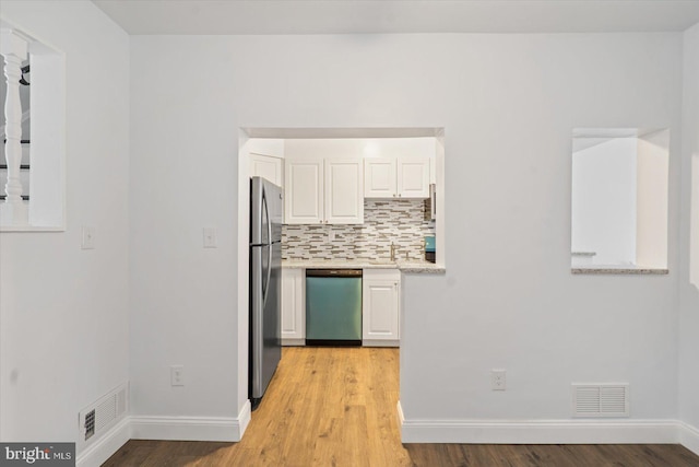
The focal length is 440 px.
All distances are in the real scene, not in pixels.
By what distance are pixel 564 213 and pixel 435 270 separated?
868mm

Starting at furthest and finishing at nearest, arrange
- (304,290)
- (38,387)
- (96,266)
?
1. (304,290)
2. (96,266)
3. (38,387)

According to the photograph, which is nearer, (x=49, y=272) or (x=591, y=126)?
(x=49, y=272)

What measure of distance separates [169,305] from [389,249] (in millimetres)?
3069

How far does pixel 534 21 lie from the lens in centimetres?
255

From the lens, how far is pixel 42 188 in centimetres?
212

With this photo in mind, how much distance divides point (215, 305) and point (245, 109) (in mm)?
1241

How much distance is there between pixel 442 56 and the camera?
2.72m

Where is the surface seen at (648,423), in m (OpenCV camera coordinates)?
(1.84, 1.17, 2.70)

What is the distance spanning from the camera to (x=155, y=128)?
2738 mm

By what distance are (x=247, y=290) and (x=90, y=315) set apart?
94cm

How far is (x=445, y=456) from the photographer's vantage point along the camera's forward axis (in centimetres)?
253

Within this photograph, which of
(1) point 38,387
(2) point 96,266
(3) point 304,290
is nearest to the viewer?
(1) point 38,387

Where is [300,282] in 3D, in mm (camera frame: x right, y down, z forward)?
(-530, 536, 4762)

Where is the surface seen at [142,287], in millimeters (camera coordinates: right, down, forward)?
(-1300, 336, 2742)

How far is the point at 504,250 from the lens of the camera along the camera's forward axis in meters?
2.72

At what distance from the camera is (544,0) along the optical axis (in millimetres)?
2314

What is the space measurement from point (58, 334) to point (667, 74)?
12.2 ft

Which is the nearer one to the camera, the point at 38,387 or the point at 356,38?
the point at 38,387

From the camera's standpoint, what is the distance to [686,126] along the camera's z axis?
265 centimetres

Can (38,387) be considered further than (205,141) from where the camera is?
No

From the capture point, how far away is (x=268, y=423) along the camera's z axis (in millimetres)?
2939

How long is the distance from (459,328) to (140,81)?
8.28ft
